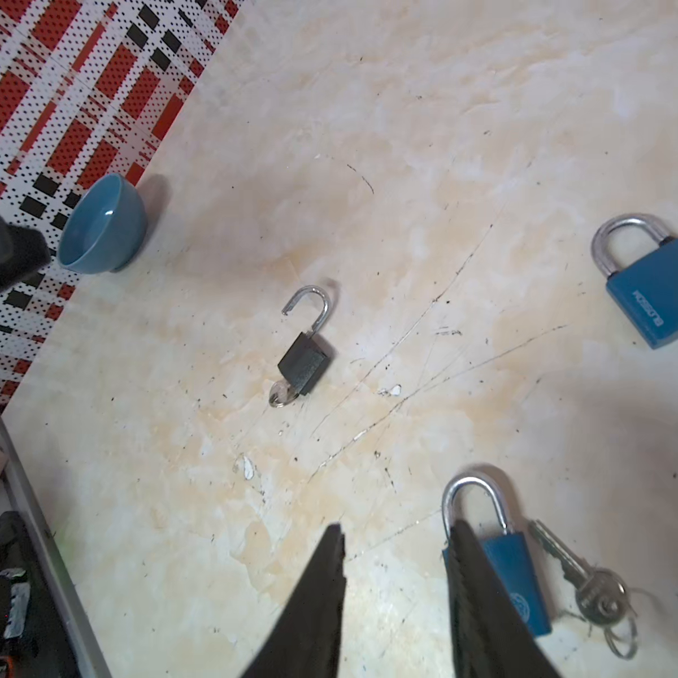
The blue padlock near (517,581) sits 92 mm from the gripper's fingertips.
